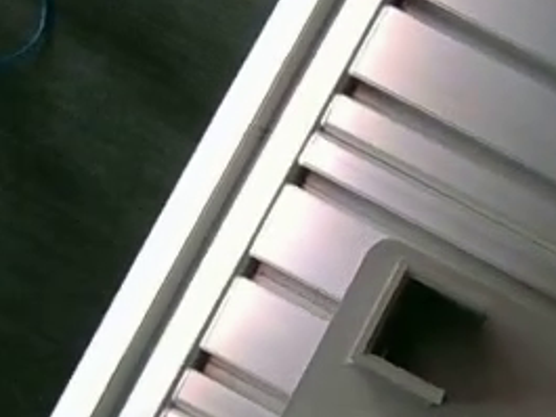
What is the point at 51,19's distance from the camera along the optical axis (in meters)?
1.294

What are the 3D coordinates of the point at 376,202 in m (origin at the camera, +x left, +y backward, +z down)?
(-0.038, -0.319, -0.002)

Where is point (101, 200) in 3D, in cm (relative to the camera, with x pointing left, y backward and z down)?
(24.2, -122.0, -0.7)

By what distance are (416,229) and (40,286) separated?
3.200 feet

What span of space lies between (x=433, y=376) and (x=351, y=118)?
10.4 centimetres

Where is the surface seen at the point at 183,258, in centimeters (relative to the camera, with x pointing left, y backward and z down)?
(3.5, -32.7, 2.0)

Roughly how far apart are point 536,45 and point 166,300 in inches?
6.83

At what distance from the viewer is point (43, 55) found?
128.4 cm

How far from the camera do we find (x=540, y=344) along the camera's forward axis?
0.963 ft

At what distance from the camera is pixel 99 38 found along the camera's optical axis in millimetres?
1276

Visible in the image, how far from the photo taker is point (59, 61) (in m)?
1.278

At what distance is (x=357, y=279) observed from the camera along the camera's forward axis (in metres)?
0.307

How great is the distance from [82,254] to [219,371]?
3.023ft

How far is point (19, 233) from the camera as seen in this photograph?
1230 mm

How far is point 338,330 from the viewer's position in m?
0.305

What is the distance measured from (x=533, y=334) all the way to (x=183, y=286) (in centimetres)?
13.6

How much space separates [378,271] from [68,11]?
3.553 ft

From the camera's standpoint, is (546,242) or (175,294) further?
(175,294)

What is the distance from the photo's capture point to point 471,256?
0.310 metres
